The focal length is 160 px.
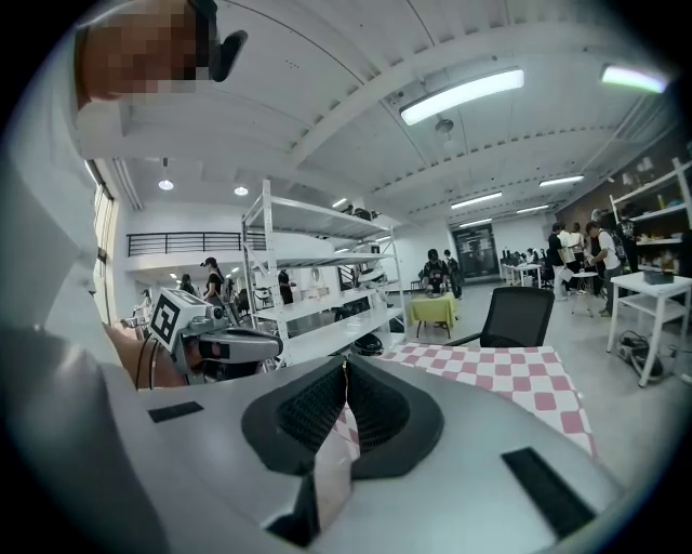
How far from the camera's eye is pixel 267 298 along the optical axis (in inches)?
210.25

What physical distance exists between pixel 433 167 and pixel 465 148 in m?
0.64

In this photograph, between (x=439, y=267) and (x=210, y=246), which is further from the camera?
(x=210, y=246)

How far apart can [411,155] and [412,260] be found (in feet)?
12.71

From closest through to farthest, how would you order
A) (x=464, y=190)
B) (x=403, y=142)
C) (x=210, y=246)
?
1. (x=403, y=142)
2. (x=464, y=190)
3. (x=210, y=246)

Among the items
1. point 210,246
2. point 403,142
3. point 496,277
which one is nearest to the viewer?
point 403,142

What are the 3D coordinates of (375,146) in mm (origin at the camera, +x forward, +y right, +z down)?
(1869, 393, -1777)

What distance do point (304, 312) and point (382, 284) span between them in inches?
46.38

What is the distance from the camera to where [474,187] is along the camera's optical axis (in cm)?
311.5

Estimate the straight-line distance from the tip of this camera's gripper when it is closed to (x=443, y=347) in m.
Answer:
0.89

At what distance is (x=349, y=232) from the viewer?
2.30 metres

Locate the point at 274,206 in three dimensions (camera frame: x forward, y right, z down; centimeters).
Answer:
(112.9, -55.5, -53.8)

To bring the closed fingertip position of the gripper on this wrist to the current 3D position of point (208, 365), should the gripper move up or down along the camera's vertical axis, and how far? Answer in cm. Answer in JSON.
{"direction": "down", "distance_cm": 7.8}

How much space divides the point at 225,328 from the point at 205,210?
24.269ft

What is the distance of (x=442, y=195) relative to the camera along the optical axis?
3.54 m

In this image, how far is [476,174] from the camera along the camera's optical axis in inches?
100.00

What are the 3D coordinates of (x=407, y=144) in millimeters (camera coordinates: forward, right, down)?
(1830, 836, -1840)

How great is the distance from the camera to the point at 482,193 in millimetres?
3366

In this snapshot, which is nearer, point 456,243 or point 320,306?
point 320,306

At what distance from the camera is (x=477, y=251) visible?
189.14 inches

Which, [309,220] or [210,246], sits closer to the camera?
[309,220]

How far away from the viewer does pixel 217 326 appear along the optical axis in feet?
0.69

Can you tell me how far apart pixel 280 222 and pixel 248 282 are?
2.178 ft

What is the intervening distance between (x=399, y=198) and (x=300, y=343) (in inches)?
146.75

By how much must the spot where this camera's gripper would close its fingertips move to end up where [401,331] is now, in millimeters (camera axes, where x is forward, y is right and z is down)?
(2779, 1030, 975)

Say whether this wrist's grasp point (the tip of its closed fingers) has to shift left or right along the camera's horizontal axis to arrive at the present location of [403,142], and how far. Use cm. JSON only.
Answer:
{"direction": "right", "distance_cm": 78.2}

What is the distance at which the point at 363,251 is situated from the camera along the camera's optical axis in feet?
7.76
